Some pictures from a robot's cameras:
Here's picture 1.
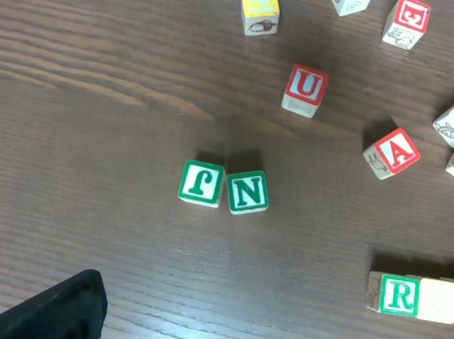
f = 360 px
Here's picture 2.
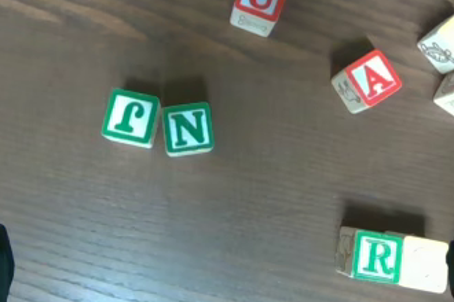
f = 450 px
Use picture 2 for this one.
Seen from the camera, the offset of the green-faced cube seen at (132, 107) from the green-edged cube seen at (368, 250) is 14.3 cm to the left, 8.7 cm up and 0.3 cm forward.
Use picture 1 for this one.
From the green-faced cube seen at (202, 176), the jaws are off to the right as seen in the photo.
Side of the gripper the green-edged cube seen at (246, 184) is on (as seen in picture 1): left
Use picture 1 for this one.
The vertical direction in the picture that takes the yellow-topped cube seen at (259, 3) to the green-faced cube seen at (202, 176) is down.
